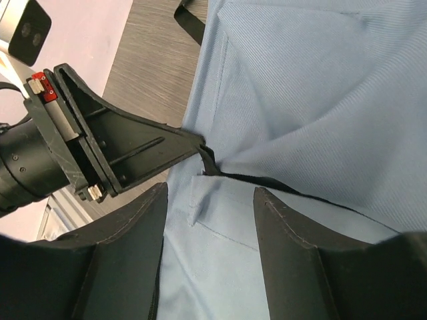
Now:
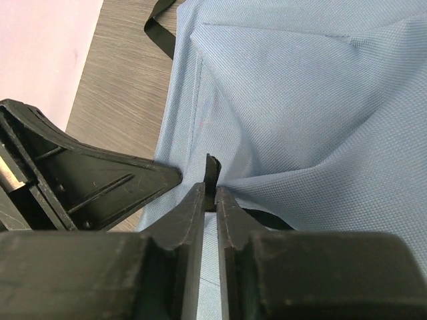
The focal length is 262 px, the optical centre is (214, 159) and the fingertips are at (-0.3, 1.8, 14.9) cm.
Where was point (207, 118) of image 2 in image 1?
[229, 90]
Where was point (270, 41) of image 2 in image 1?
[286, 16]
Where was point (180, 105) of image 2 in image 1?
[207, 78]
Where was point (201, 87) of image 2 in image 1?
[226, 62]
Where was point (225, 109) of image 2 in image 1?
[245, 81]
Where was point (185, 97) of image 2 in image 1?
[211, 71]
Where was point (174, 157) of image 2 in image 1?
[199, 126]
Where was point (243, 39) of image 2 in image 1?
[263, 14]
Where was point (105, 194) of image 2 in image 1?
[139, 152]
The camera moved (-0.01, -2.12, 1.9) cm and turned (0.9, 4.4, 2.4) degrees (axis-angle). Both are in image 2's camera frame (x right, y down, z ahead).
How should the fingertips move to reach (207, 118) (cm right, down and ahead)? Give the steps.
Match in image 1: (229, 90)
Lens distortion: small
With the camera's turn undone = (229, 90) rotated by (-0.9, -4.4, -2.4) degrees = (206, 94)
Disparity in y = 94 - 118 = -24 px
Pixels from centre = 94 - 159 = -65 px
Depth = (focal length × move down - pixels from centre × move ahead) / disparity = (262 × (-2.12) - (-65) × 1.9) / (-24) = (-555.44 - (-123.5)) / (-24) = -431.94 / (-24) = 18.0 cm
Right of the camera = (x - centre x) × depth / focal length = (207 - 214) × 18.0 / 262 = -0.5 cm
Down from the camera = (y - centre y) × depth / focal length = (118 - 159) × 18.0 / 262 = -2.8 cm
Offset = (right, down, depth) - fingertips = (-0.5, -2.8, 18.0) - (-0.3, 1.8, 14.9) = (-0.2, -4.6, 3.1) cm
Between the fingers? no
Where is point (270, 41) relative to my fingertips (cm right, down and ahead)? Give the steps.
Match in image 1: (286, 16)
Lens distortion: small
With the camera's turn undone = (286, 16) rotated by (-0.9, -4.4, -2.4) degrees = (259, 21)
Disparity in y = 21 - 41 = -20 px
Pixels from centre = 21 - 159 = -138 px
Depth = (focal length × move down - pixels from centre × move ahead) / disparity = (262 × (-2.12) - (-138) × 1.9) / (-20) = (-555.44 - (-262.2)) / (-20) = -293.24 / (-20) = 14.7 cm
Right of the camera = (x - centre x) × depth / focal length = (270 - 214) × 14.7 / 262 = 3.1 cm
Down from the camera = (y - centre y) × depth / focal length = (41 - 159) × 14.7 / 262 = -6.6 cm
Offset = (right, down, depth) - fingertips = (3.1, -6.6, 14.7) - (-0.3, 1.8, 14.9) = (3.4, -8.4, -0.2) cm
Between the fingers? no
